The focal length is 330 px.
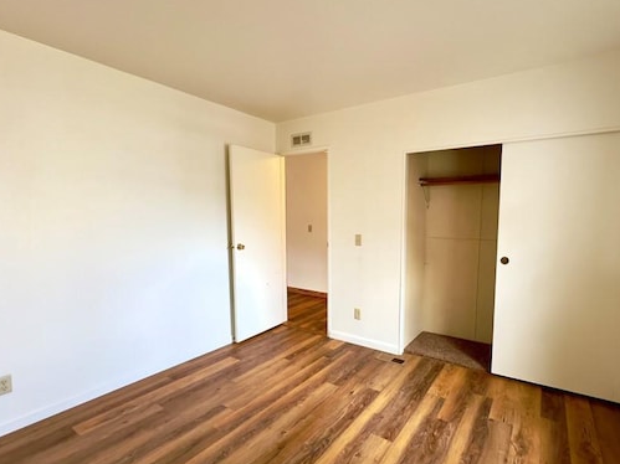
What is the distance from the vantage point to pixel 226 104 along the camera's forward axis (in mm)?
3246

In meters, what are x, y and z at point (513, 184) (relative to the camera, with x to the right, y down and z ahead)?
(1.53, -0.35, 2.31)

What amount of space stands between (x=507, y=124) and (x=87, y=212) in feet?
9.96

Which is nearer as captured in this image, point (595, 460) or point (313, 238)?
point (595, 460)

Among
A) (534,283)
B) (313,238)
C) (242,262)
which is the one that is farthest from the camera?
(313,238)

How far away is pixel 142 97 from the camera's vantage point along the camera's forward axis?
2.71m

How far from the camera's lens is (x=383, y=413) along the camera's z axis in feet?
6.80

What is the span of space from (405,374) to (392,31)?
8.01 feet

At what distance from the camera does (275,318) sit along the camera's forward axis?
12.5ft

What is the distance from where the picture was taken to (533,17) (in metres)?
1.67

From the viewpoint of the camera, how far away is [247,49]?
2.17 meters

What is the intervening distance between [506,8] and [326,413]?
254 centimetres

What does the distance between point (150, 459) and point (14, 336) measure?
1.13 meters

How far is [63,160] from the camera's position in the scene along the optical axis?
2325 millimetres

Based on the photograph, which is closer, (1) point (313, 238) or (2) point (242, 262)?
(2) point (242, 262)

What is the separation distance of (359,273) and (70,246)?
2.26 meters

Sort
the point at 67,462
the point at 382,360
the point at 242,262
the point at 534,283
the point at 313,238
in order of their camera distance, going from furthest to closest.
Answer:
1. the point at 313,238
2. the point at 242,262
3. the point at 382,360
4. the point at 534,283
5. the point at 67,462

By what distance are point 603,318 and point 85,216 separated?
3.59 m

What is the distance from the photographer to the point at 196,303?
3.09 meters

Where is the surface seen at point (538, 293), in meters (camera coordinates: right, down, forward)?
(1.70, 0.46, 2.23)

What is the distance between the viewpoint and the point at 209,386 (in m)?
2.55

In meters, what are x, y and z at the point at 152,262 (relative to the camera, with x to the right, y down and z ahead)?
(-1.24, 0.26, 2.77)

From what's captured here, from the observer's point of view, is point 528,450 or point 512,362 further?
point 512,362
